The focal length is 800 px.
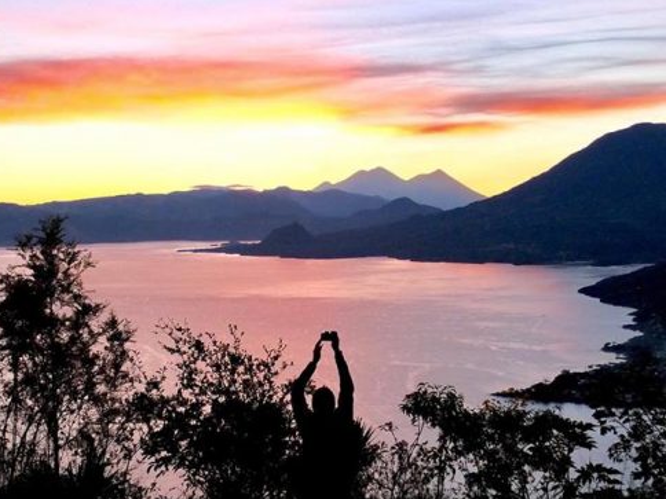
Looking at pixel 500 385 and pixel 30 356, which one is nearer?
pixel 30 356

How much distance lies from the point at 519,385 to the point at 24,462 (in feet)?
187

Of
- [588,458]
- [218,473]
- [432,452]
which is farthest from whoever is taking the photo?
[588,458]

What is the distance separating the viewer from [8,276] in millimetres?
26786

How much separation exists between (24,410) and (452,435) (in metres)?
15.7

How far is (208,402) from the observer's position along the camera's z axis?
78.3 feet

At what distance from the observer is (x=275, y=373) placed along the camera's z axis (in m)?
24.6

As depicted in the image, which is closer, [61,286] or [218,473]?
[218,473]

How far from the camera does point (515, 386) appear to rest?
77219mm

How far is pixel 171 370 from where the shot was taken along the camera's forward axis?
249 feet

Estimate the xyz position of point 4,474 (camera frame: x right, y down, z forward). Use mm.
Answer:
(-12329, 8476, 30024)

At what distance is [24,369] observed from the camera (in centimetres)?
2837

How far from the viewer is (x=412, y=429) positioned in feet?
203

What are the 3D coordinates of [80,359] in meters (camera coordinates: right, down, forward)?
(-8.81, 3.84, 27.85)

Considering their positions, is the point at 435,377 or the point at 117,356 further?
the point at 435,377

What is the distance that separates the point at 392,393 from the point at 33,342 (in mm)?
49191

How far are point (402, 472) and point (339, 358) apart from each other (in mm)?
21310

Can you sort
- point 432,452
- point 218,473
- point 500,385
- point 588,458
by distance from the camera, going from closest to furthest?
1. point 218,473
2. point 432,452
3. point 588,458
4. point 500,385

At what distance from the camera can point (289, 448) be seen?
71.8ft

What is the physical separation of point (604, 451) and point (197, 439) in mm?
40101

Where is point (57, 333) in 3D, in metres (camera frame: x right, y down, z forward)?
(-9.54, 2.90, 27.56)

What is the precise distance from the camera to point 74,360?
28253 millimetres

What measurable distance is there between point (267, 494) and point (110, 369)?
418 inches
